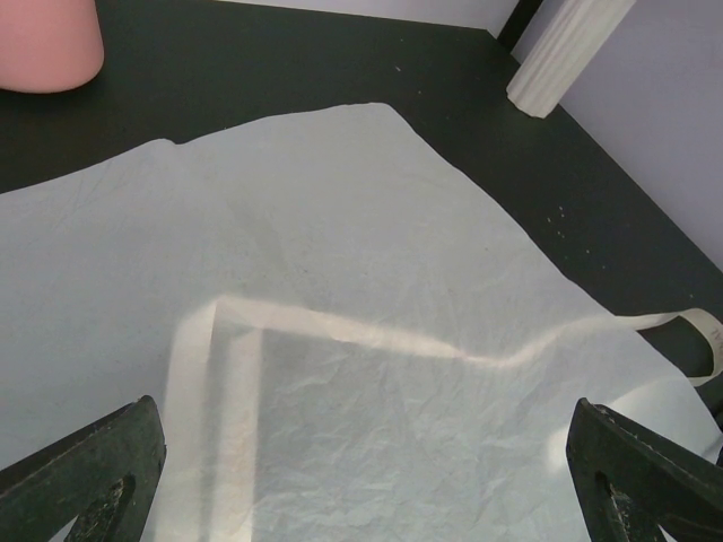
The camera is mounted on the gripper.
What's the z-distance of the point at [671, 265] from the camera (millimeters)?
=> Estimated at 590 mm.
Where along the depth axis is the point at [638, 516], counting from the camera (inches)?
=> It's about 3.1 in away.
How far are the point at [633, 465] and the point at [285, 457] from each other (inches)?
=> Looks like 9.8 in.
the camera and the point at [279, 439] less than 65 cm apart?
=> yes
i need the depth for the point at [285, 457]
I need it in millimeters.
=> Roughly 286 mm.
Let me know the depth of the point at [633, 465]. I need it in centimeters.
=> It's roughly 7.2 cm from the lens.
